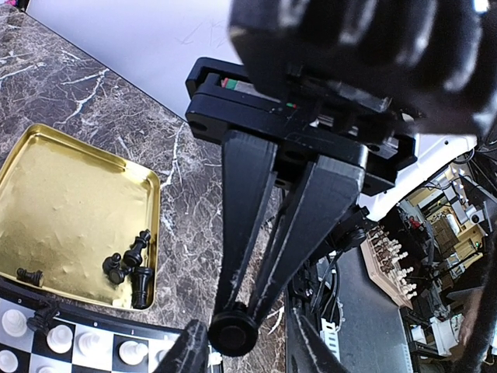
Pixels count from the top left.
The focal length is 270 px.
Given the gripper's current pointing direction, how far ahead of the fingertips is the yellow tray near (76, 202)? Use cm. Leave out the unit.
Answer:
14.5
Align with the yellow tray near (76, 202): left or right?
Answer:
left
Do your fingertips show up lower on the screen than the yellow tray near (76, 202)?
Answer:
yes
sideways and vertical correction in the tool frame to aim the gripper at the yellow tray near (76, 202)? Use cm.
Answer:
17.1 left, 2.2 down
